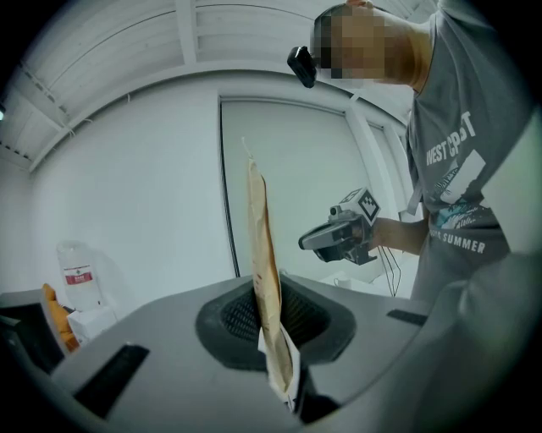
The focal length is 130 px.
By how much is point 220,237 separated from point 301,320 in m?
0.688

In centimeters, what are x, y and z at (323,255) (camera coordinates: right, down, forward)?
(11.6, 9.1, 26.9)

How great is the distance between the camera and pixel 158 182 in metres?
0.635

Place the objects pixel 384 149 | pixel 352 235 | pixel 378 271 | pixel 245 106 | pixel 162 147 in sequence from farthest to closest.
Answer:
pixel 384 149 > pixel 378 271 > pixel 245 106 > pixel 162 147 > pixel 352 235

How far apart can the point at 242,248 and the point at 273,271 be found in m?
0.811

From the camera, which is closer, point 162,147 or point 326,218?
point 162,147

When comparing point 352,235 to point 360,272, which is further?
point 360,272

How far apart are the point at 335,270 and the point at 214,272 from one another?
3.175 ft

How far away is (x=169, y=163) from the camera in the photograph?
66.1 cm

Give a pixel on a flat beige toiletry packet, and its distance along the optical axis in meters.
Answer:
(264, 278), 0.084 meters

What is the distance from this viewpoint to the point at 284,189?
0.982 meters

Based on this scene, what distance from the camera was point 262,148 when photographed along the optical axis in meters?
0.987

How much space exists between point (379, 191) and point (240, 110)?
1.684 m

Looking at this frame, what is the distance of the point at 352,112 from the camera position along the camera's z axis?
121.8 cm

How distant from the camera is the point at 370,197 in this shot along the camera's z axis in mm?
240

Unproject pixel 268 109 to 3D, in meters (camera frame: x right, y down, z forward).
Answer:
(-0.026, -1.061, 1.061)

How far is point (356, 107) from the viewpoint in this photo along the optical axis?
122.8 cm

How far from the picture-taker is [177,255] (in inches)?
24.41
